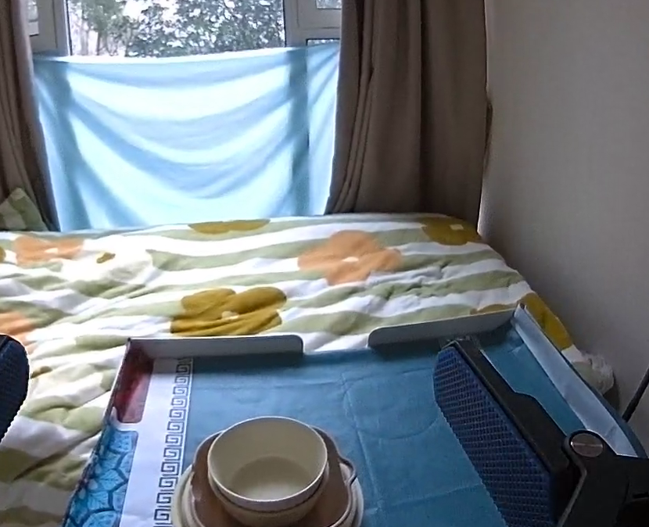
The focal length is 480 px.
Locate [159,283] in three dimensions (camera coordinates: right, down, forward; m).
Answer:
(-0.465, 0.061, 1.311)

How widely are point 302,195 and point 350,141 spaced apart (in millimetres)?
339

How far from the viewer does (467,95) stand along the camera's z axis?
164.6 centimetres

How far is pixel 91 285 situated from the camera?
4.063 ft

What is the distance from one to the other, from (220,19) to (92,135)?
2.239 feet

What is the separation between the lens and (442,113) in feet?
5.525

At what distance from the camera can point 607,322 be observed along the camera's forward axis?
3.499 feet

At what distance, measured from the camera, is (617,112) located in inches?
38.31

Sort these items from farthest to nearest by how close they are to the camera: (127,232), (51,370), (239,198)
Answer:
(239,198) > (127,232) > (51,370)

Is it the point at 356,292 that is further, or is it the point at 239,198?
the point at 239,198

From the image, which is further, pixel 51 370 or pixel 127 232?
pixel 127 232

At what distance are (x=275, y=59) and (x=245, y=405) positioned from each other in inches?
56.40

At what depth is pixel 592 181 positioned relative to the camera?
1.113 meters

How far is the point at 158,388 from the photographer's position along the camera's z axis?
686 mm

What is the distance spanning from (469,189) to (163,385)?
4.669 feet

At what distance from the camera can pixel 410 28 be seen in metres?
1.553

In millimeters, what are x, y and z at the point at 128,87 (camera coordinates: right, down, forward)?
(-736, -669, 1641)

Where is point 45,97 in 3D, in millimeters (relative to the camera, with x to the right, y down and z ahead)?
(-1076, -641, 1572)

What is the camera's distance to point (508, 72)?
146.9cm

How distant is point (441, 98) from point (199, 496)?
1.577 m

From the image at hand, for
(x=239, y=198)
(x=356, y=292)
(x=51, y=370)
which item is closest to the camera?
(x=51, y=370)

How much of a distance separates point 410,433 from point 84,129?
65.15 inches

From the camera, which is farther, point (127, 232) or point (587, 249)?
point (127, 232)
